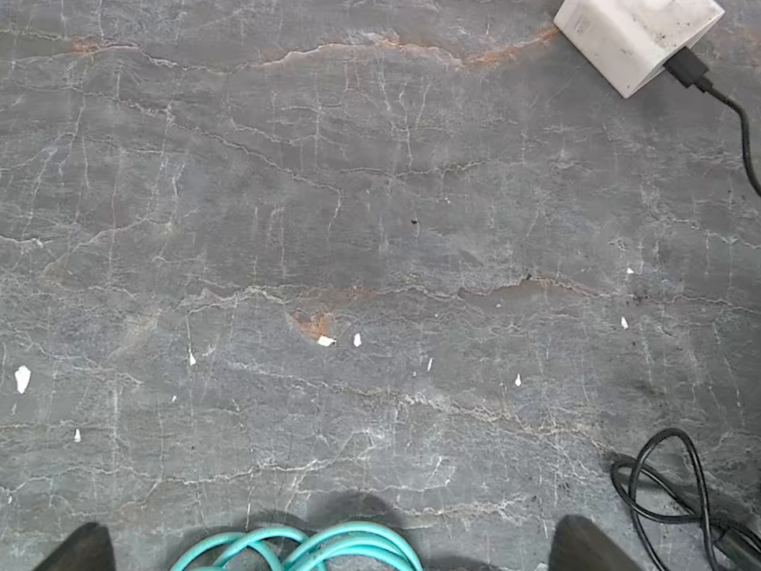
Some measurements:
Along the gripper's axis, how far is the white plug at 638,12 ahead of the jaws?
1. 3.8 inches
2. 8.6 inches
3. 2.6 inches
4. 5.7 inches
2
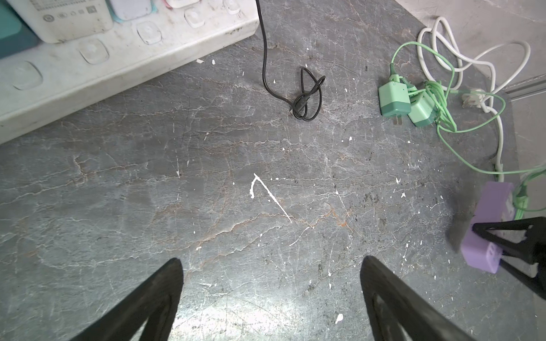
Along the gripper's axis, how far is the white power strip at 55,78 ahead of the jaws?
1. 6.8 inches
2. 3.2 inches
2
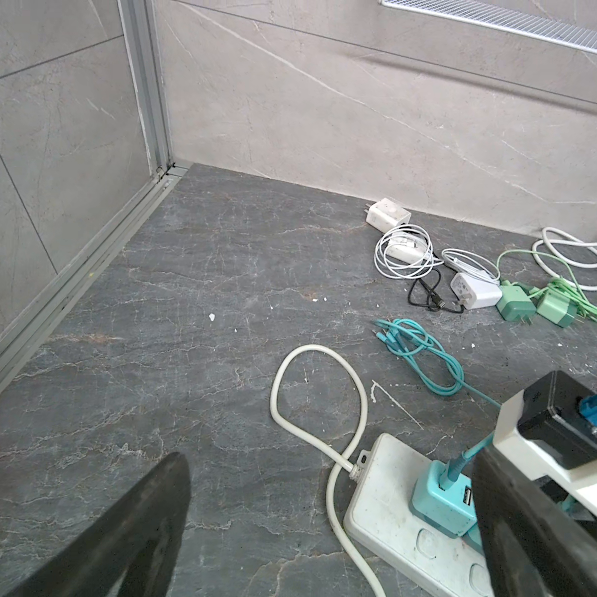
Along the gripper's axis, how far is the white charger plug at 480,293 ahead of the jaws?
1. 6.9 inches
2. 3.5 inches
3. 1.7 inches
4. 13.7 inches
4
